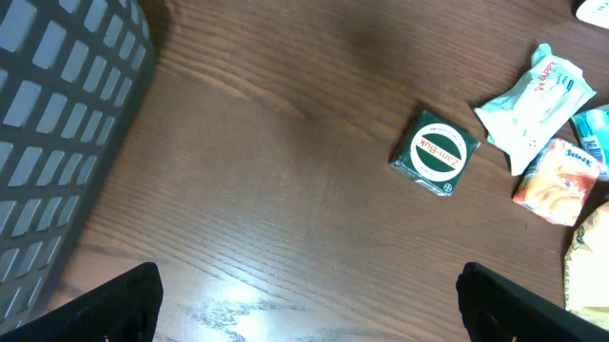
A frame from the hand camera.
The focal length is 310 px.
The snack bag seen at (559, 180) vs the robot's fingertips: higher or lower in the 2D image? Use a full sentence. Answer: The snack bag seen at (559, 180) is higher in the 2D image.
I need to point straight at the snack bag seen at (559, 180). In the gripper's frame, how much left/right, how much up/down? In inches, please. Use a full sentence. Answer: To line the gripper up with the snack bag seen at (559, 180) in its own frame, it should move 9.7 inches to the right and 2.6 inches down.
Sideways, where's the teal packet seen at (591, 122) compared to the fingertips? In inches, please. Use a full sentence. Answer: The left/right displacement of the teal packet seen at (591, 122) relative to the tool tip is 11.4 inches to the right.
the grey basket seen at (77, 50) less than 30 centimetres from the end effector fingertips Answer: Yes
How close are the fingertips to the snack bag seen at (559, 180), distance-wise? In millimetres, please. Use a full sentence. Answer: The straight-line distance between the gripper tips and the snack bag seen at (559, 180) is 319 millimetres.
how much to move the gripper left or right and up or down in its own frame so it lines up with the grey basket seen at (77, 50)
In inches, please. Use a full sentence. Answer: The alignment correction needed for the grey basket seen at (77, 50) in the gripper frame is 5.7 inches to the left and 2.2 inches up.
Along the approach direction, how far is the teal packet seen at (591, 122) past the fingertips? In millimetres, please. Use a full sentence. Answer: The approach depth from the fingertips to the teal packet seen at (591, 122) is about 231 millimetres.
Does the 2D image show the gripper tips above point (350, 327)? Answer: Yes.
